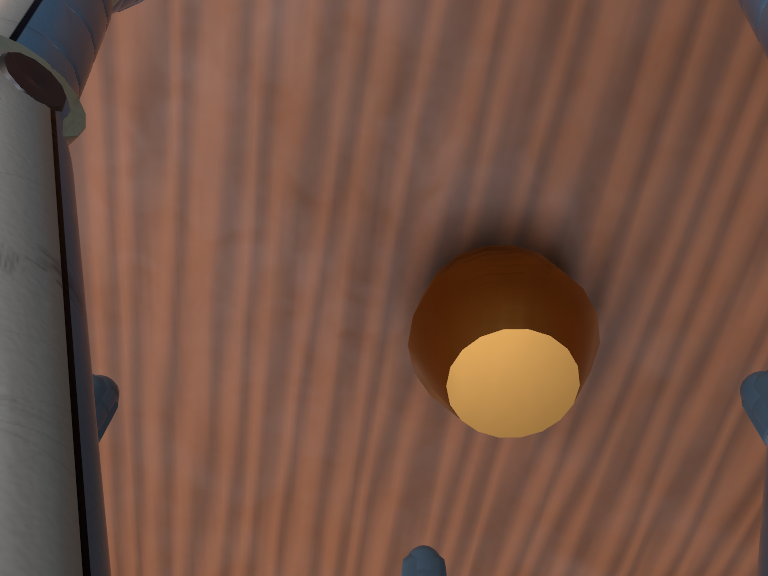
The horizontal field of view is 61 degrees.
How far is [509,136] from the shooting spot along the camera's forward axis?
10.38 inches

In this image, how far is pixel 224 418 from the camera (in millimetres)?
334

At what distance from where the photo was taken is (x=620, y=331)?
0.30 metres

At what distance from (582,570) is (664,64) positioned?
27.6 centimetres

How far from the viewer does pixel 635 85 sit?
0.830 feet

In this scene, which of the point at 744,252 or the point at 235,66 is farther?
the point at 744,252

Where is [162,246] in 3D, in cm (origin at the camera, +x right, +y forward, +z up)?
(-10.0, 29.2, 1.9)

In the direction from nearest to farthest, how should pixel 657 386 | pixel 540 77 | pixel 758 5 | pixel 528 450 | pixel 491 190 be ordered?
1. pixel 758 5
2. pixel 540 77
3. pixel 491 190
4. pixel 657 386
5. pixel 528 450

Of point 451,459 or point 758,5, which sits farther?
point 451,459

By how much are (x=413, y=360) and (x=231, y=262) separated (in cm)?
9.4

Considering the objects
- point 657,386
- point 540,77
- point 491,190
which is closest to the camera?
point 540,77

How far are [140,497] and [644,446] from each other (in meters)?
0.27

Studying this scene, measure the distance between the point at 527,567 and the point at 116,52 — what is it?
0.34 meters

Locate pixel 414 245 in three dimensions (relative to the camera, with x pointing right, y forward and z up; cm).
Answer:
(1.3, 28.7, 1.9)

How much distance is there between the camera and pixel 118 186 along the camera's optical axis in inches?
11.04

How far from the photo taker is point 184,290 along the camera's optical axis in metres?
0.30

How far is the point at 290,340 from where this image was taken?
311mm

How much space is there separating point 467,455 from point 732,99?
0.20 metres

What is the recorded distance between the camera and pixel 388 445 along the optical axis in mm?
337

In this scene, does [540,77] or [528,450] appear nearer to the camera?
[540,77]

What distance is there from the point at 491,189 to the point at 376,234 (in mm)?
53

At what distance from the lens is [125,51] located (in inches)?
10.06

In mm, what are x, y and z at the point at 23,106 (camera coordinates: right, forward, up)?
(-37, 66, 18)
